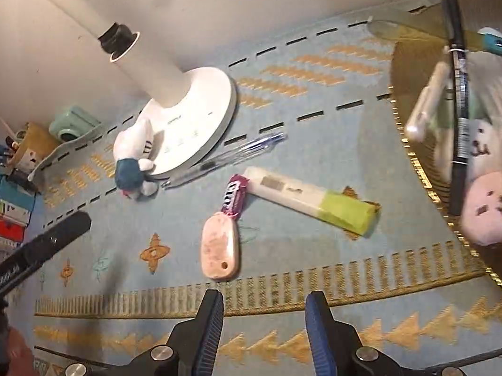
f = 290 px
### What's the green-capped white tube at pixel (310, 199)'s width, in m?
~0.024 m

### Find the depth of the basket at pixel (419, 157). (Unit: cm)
~13.1 cm

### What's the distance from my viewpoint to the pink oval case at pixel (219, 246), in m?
~0.245 m

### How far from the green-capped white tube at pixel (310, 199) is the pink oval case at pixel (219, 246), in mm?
~86 mm

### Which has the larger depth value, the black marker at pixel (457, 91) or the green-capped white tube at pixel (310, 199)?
The green-capped white tube

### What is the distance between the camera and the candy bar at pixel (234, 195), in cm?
~24.7 cm

